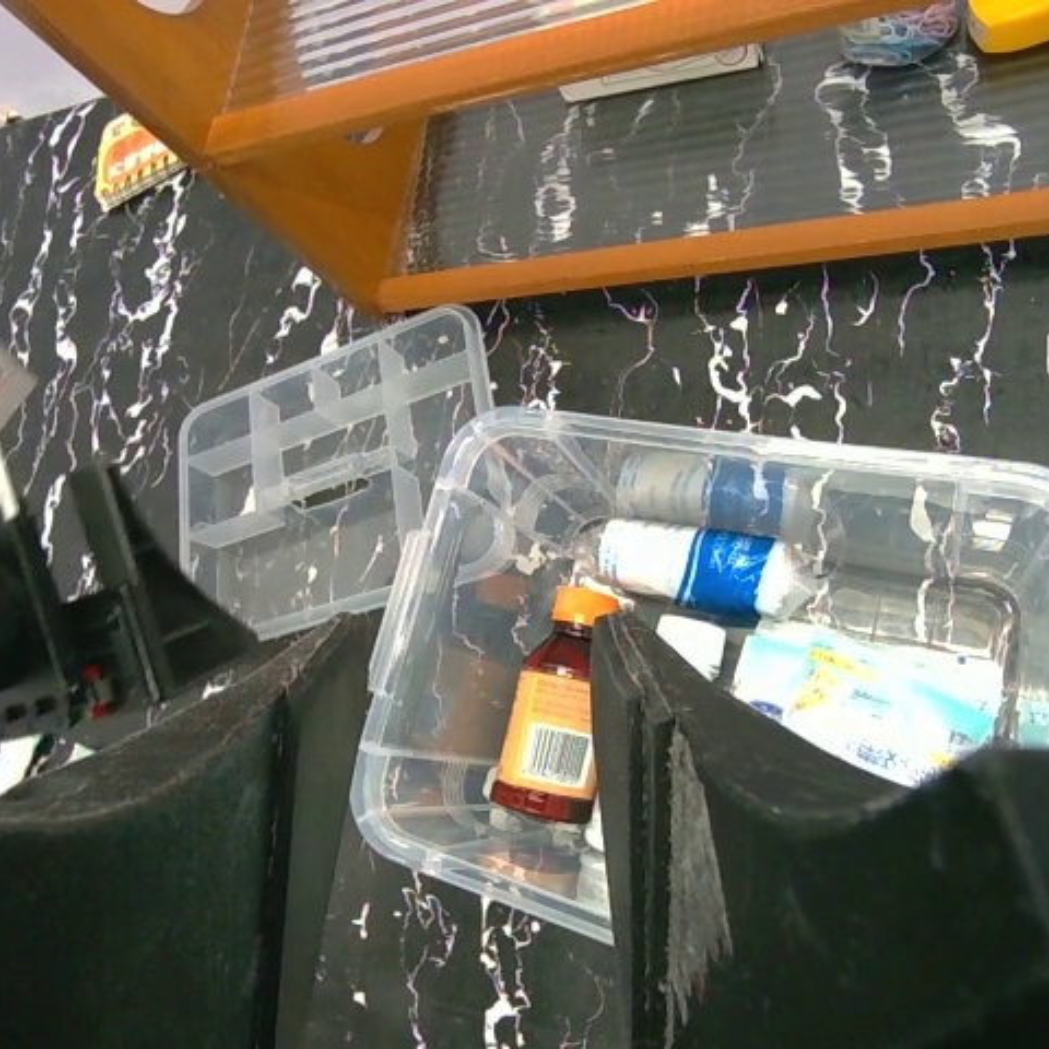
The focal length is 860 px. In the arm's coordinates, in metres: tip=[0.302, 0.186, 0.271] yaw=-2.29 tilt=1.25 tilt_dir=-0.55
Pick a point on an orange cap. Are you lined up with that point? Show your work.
Orange cap: at (569, 610)
Going straight down, the gripper lands at: (752, 742)
Gap right in the picture ≈ -0.067 m
Gap up in the picture ≈ 0.055 m
Picture right, in the arm's axes = (cos(yaw), sin(yaw)) = (cos(-2.29), sin(-2.29)) = (-0.659, -0.752)
Picture up, in the arm's axes = (-sin(yaw), cos(yaw)) = (0.752, -0.659)
Move = gap right * picture right + gap up * picture up = -0.067 * (-0.659, -0.752) + 0.055 * (0.752, -0.659) = (0.086, 0.014) m
Target = tip + move = (0.302, 0.186) + (0.086, 0.014) = (0.388, 0.200) m
Length of the move = sqrt(0.086^2 + 0.014^2) = 0.087 m
Lined up (within 0.02 m)? 0.087 >= 0.02, so no
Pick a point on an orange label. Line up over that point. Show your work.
Orange label: at (549, 755)
Going straight down, the gripper lands at: (752, 742)
Gap right in the picture ≈ -0.075 m
Gap up in the picture ≈ -0.006 m
Picture right, in the arm's axes = (cos(yaw), sin(yaw)) = (cos(-2.29), sin(-2.29)) = (-0.659, -0.752)
Picture up, in the arm's axes = (-sin(yaw), cos(yaw)) = (0.752, -0.659)
Move = gap right * picture right + gap up * picture up = -0.075 * (-0.659, -0.752) + (-0.006) * (0.752, -0.659) = (0.045, 0.060) m
Target = tip + move = (0.302, 0.186) + (0.045, 0.060) = (0.347, 0.246) m
Length of the move = sqrt(0.045^2 + 0.060^2) = 0.075 m
Lined up already (within 0.02 m)? 0.075 >= 0.02, so no
